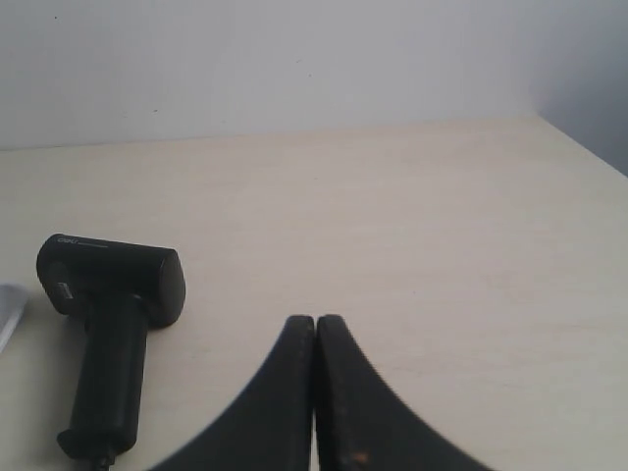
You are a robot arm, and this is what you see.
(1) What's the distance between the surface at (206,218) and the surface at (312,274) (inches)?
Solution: 5.6
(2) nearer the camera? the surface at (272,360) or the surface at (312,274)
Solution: surface at (272,360)
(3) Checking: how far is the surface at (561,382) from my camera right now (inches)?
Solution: 13.2
